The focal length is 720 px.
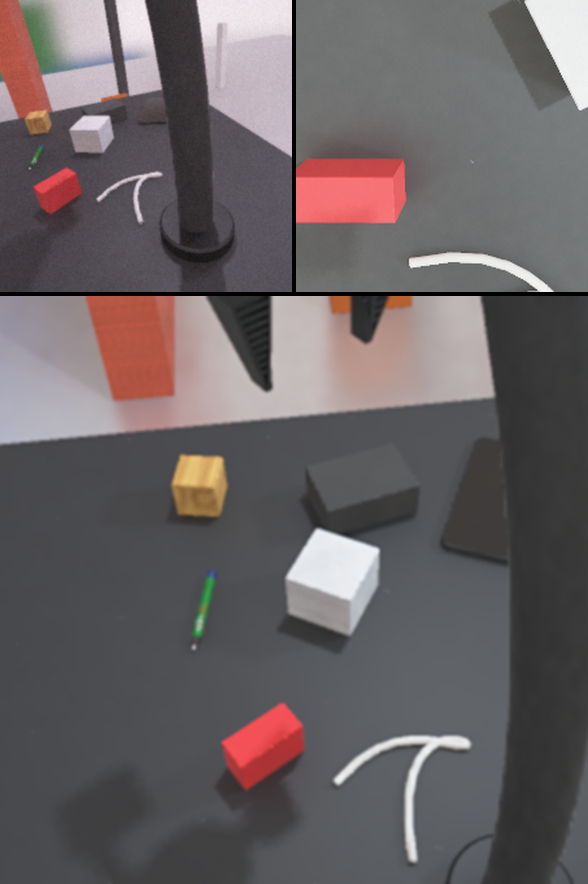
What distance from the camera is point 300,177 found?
0.399 m

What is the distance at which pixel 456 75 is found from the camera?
41.7 cm

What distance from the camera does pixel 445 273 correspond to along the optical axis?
0.446 m

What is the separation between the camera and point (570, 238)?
1.419 ft

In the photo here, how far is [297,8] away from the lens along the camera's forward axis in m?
0.417

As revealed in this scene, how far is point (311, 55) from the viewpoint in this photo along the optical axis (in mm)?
423
